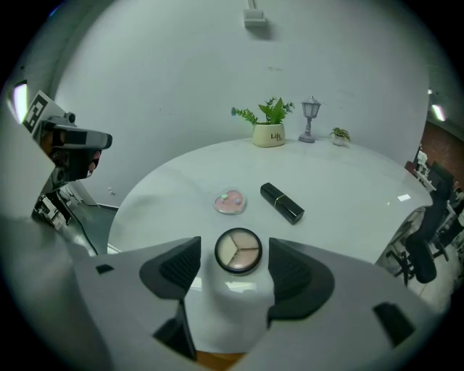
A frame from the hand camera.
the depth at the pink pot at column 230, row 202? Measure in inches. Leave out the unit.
7
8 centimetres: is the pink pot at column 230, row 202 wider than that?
Nope
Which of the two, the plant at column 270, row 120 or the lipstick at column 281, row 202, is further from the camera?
plant
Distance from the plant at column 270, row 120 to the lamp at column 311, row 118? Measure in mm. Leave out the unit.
190
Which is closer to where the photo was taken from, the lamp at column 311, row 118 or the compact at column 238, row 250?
compact
